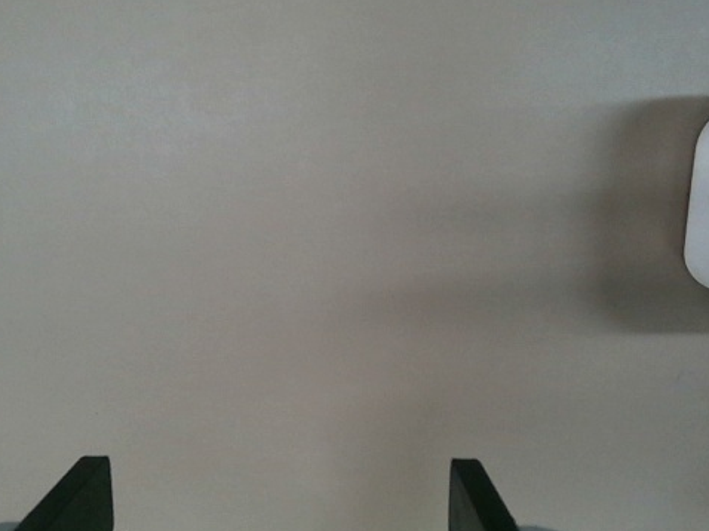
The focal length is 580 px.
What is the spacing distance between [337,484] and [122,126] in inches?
19.13

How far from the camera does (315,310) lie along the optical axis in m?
0.65

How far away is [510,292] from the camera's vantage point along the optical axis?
2.161 feet

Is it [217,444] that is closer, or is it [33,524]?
[33,524]

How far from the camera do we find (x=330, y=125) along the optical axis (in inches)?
24.11

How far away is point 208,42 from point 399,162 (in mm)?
236

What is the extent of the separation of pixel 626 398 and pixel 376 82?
0.46m

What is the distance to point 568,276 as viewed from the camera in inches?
25.86

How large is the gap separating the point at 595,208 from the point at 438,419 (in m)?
0.30

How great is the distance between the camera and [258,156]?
2.020 feet

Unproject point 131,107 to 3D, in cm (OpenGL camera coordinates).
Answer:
(-23.8, 16.9, -59.9)

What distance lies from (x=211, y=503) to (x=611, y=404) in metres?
0.50

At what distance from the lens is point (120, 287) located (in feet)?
2.10

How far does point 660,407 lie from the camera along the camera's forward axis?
695 mm

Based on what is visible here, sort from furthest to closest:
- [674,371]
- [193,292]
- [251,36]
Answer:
[674,371] → [193,292] → [251,36]

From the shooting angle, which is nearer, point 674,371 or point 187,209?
point 187,209

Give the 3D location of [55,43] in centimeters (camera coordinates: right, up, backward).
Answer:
(-31.4, 23.3, -58.2)

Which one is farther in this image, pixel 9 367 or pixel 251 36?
pixel 9 367

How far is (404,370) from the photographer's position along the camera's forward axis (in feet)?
2.21

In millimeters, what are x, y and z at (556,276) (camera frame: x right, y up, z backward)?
(225, -13, -656)

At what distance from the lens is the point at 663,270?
0.66 metres

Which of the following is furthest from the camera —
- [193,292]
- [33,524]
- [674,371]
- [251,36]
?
[674,371]

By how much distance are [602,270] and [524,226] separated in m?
0.10
